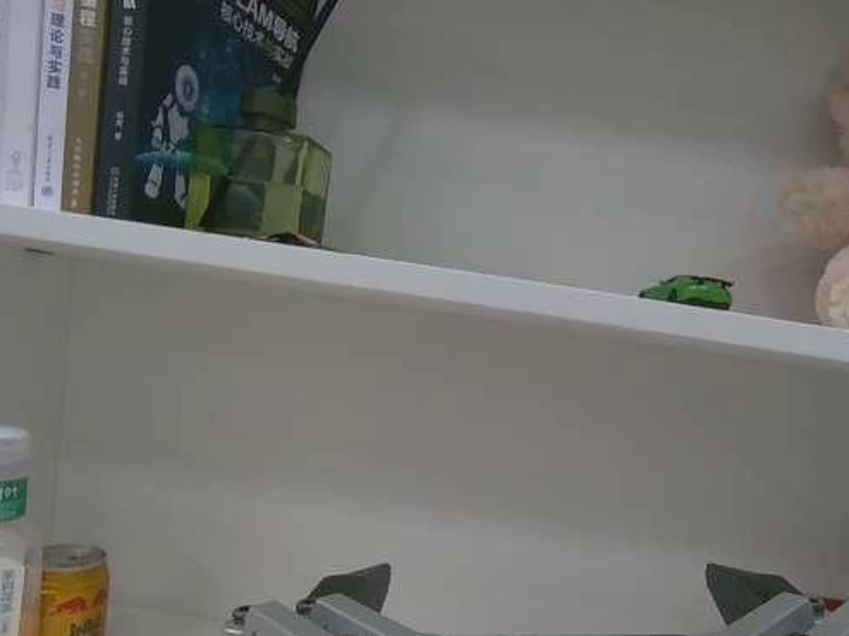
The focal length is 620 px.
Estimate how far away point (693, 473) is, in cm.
55.6
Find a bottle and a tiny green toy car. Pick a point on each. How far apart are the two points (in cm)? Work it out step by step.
Bottle: at (2, 557), depth ≈ 37.5 cm
Tiny green toy car: at (690, 291), depth ≈ 36.9 cm
Gap in the image plane ≈ 44.6 cm
Depth gap = 37.5 - 36.9 = 0.6 cm
Distance = sqrt(gap in the image plane^2 + depth gap^2) = sqrt(44.6^2 + 0.6^2) = 44.6 cm
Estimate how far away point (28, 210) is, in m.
0.344
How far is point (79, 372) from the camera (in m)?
0.557
